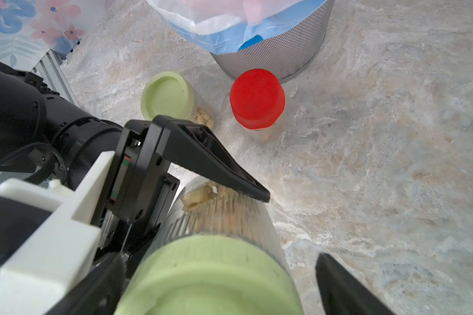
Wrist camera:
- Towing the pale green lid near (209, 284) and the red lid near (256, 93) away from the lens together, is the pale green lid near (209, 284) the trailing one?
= yes
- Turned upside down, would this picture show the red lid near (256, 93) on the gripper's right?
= no
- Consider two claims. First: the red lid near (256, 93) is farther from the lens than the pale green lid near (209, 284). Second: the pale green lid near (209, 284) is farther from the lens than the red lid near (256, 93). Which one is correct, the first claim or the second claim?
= the first claim
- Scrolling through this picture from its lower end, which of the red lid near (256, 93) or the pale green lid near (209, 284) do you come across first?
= the pale green lid
